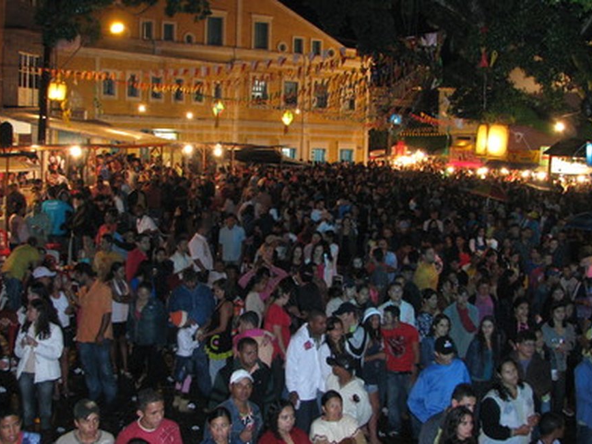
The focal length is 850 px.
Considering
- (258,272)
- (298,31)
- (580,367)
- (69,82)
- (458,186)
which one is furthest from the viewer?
(298,31)

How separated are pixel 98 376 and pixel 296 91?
39321mm

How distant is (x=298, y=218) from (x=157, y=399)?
10652 millimetres

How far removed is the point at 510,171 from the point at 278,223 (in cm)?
2950

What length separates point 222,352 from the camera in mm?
8931

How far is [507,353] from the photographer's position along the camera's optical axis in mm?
9154

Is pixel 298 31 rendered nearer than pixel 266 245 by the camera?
No

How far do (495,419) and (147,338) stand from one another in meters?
4.32

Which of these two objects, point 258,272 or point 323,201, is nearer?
point 258,272

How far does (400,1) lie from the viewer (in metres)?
19.3

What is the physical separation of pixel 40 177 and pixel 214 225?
337 inches

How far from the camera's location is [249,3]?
156ft

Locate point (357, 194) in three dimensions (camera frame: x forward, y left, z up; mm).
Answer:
(22547, -1635, 736)

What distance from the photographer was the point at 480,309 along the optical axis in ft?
32.4

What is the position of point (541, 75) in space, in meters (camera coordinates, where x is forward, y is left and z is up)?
(12.21, -3.53, 2.10)

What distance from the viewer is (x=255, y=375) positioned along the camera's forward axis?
282 inches

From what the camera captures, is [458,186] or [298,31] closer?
[458,186]

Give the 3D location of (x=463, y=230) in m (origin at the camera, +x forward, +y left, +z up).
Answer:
(16.30, -3.23, -0.16)

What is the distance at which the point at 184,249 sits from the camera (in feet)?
38.7

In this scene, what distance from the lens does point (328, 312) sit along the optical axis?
31.4 ft

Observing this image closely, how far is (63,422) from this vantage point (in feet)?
29.1

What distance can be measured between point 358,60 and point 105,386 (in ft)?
135

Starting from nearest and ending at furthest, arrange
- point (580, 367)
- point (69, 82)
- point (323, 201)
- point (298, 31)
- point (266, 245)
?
point (580, 367) → point (266, 245) → point (323, 201) → point (69, 82) → point (298, 31)
